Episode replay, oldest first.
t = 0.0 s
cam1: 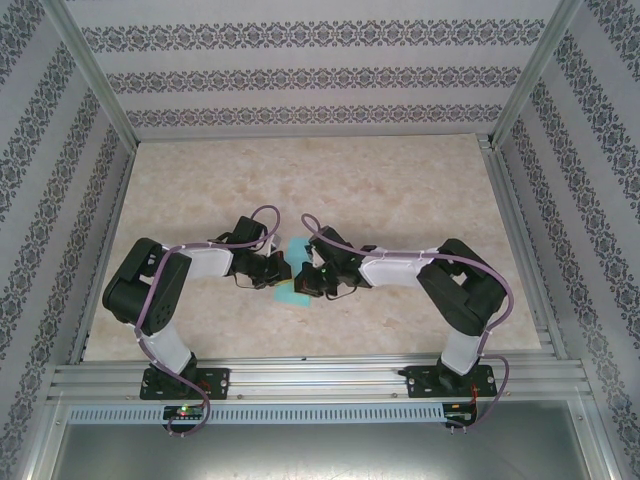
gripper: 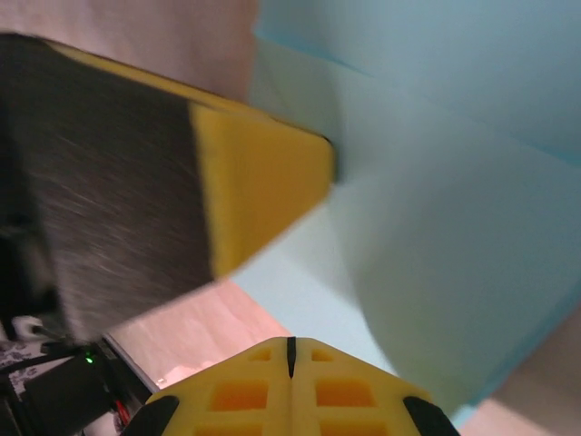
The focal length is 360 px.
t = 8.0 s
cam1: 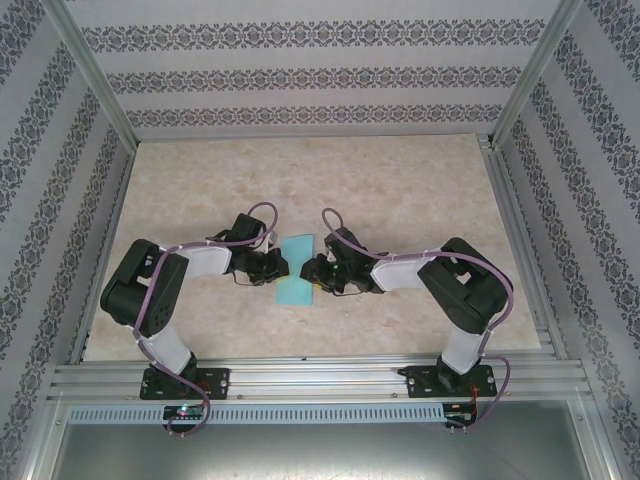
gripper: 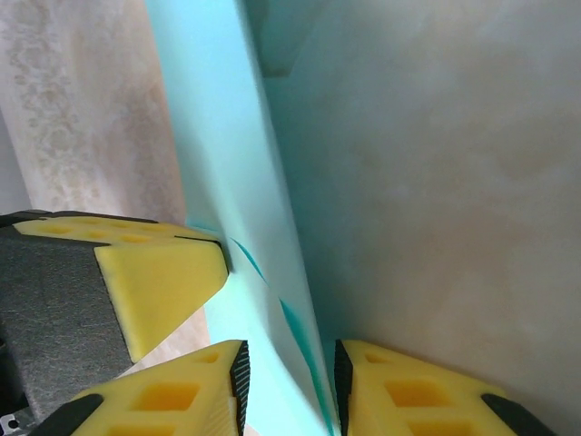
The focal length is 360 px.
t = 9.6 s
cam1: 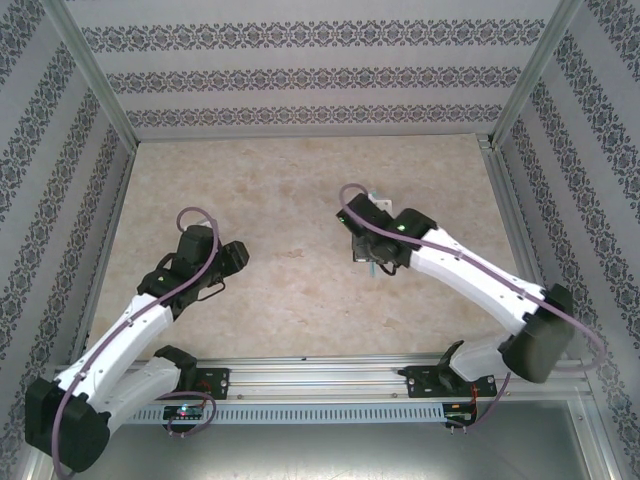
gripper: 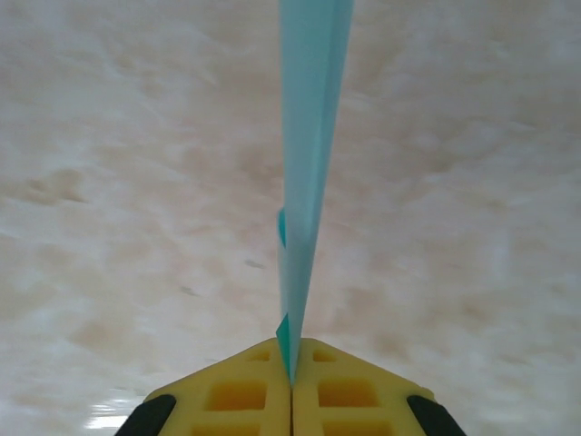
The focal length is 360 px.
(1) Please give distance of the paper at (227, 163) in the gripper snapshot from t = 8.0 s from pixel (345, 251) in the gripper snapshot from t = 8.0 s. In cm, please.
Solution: 4.7 cm
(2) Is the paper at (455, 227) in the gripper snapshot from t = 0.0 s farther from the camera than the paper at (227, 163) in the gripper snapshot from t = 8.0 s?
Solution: no
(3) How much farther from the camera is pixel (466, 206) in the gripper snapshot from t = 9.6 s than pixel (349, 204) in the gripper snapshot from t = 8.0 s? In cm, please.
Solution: 19.0 cm
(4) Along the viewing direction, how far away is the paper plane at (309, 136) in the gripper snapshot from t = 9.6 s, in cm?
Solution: 27.7 cm
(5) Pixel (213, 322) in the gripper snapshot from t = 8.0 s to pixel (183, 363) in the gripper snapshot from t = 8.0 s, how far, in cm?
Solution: 8.0 cm
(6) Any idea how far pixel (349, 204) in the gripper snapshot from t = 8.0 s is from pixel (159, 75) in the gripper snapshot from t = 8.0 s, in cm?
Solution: 9.5 cm
